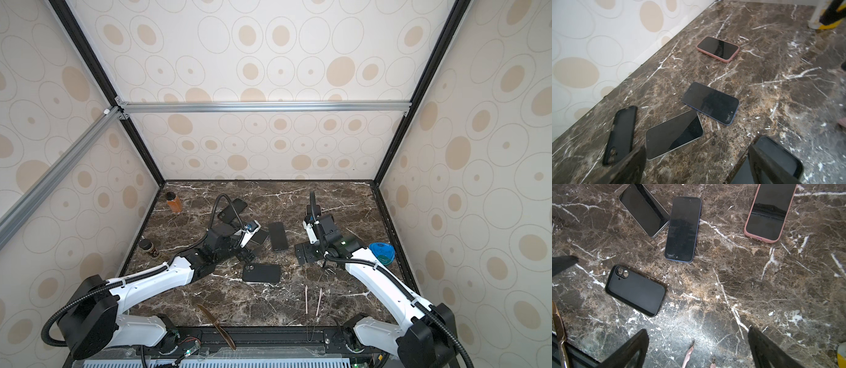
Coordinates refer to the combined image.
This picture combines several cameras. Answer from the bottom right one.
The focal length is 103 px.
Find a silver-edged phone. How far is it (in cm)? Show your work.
Position in the image: (644, 209)
Edges: (633, 218), (655, 199)
Span in the image = √((655 − 633)² + (218 − 199)²) = 29 px
Actual span ≈ 7.1 cm
Distance from the camera = focal length × actual span / span in the image = 103 × 7.1 / 29 = 25.2 cm
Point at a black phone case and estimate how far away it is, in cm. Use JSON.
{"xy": [635, 290], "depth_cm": 25.2}
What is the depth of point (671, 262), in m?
0.248
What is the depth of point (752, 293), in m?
0.220
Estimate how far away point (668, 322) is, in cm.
23.7
